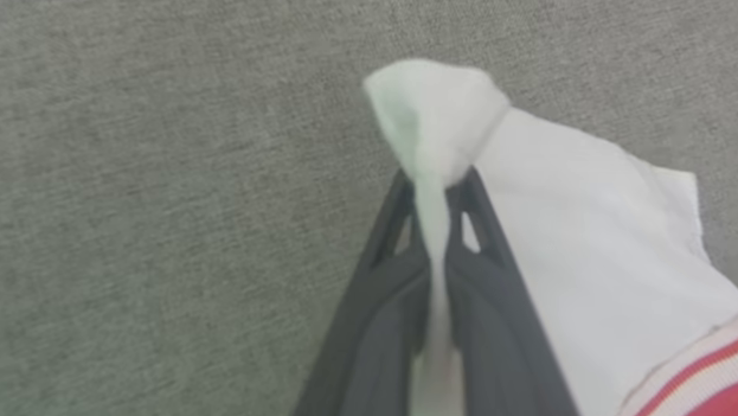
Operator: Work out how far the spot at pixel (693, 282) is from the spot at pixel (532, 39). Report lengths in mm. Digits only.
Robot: 90
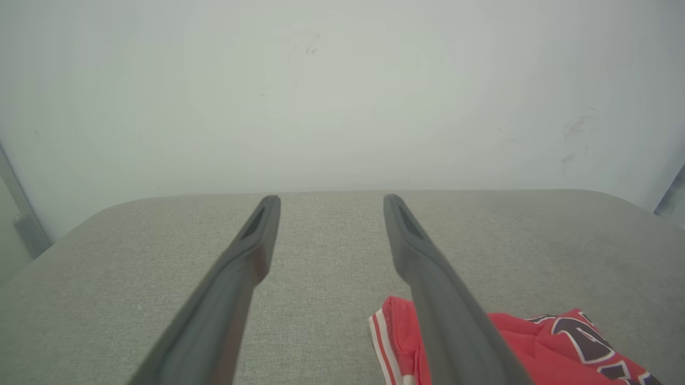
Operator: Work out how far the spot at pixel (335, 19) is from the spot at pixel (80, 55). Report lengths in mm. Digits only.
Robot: 527
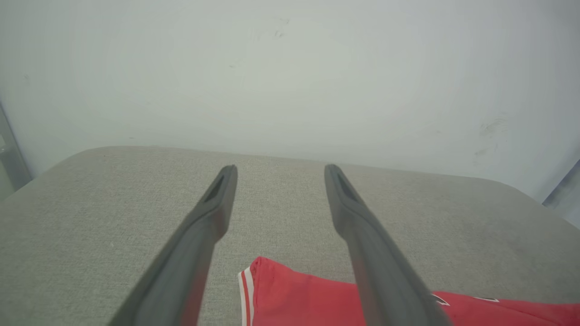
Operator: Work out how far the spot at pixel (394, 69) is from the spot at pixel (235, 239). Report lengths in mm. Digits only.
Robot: 593
